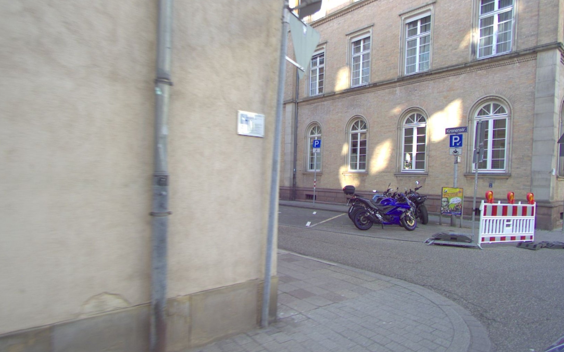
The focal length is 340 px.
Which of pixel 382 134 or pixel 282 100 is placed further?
pixel 382 134

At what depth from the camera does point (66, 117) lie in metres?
2.28

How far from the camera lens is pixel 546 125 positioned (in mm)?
11690

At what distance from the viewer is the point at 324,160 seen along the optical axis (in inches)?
754

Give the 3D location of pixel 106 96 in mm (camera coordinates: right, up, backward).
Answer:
(-1247, 542, -2441)

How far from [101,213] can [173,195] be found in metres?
0.54

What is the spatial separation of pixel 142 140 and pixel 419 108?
14.8 m

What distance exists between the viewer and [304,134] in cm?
2031

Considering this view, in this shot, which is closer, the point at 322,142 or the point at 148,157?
the point at 148,157

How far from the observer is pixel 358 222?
1033 centimetres

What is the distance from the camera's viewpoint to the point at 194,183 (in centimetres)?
291

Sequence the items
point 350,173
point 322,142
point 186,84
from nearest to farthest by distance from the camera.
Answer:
point 186,84 < point 350,173 < point 322,142

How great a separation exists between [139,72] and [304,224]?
9.27m

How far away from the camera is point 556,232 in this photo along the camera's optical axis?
421 inches

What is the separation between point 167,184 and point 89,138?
0.64 meters

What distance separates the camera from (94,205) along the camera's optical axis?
7.82ft

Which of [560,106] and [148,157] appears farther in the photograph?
[560,106]

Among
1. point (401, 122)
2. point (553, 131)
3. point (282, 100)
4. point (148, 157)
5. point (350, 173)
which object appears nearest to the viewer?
point (148, 157)

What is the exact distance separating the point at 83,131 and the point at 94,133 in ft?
0.24

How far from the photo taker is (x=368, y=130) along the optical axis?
17006mm

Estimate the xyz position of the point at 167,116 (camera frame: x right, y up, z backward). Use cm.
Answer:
(-89, 44, -267)

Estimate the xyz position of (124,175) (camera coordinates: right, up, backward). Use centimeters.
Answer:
(-117, 0, -253)

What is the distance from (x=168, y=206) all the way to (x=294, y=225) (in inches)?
352
